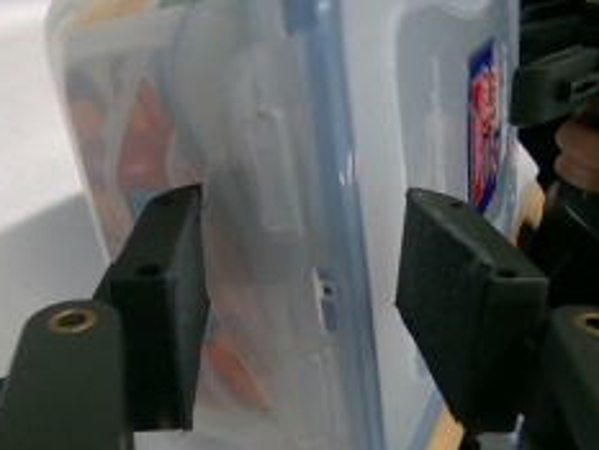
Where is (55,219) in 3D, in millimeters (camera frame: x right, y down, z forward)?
(-72, -1, 159)

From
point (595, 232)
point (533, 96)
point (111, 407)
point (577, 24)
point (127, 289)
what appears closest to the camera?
point (111, 407)

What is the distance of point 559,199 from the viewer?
1.399 ft

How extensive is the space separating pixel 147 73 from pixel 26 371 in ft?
0.273

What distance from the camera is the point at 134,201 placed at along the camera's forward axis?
0.153m

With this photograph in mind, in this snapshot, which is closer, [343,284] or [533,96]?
[343,284]

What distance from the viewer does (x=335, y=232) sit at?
11.3cm

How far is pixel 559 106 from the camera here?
0.231 meters

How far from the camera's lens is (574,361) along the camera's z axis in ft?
0.227

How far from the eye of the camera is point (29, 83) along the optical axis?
0.593 feet

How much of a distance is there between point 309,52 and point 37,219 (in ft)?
0.327

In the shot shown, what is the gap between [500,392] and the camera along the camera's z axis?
8.6 centimetres

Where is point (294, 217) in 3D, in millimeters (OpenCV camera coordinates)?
(-1, -1, 117)

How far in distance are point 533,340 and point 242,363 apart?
0.274 feet

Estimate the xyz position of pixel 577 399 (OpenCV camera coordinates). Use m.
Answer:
(0.032, 0.020, 0.066)

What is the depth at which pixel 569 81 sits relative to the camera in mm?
225

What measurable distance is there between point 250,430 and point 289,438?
14mm

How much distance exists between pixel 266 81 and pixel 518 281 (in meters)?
0.057

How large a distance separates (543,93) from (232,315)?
15.7 centimetres

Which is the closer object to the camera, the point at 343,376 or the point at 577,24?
the point at 343,376

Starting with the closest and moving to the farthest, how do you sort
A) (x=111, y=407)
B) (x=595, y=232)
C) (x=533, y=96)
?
1. (x=111, y=407)
2. (x=533, y=96)
3. (x=595, y=232)

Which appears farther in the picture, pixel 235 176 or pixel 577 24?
pixel 577 24

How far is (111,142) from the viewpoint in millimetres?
149
